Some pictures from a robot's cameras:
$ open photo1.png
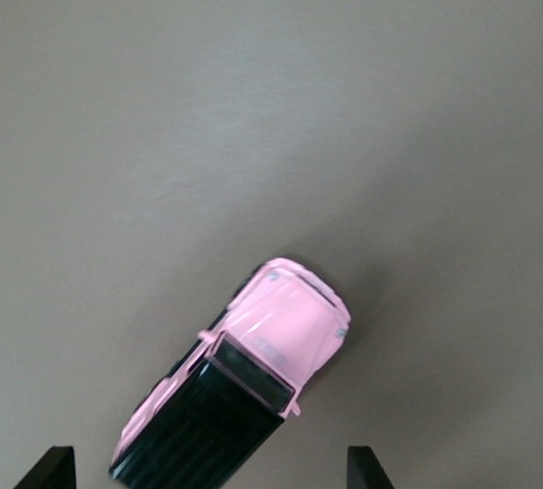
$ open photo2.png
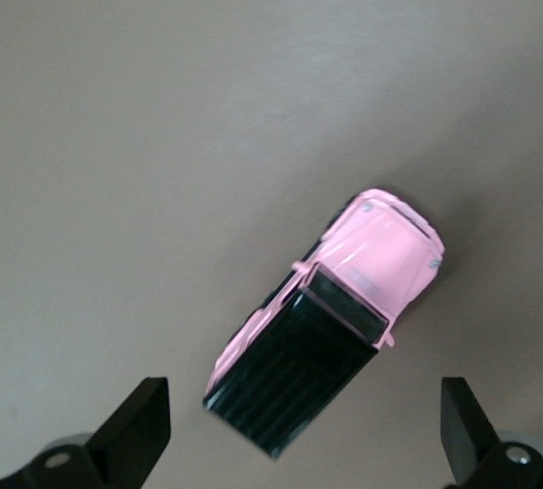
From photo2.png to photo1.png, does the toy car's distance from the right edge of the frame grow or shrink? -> Grow.
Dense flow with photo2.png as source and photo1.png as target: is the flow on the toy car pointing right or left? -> Left.
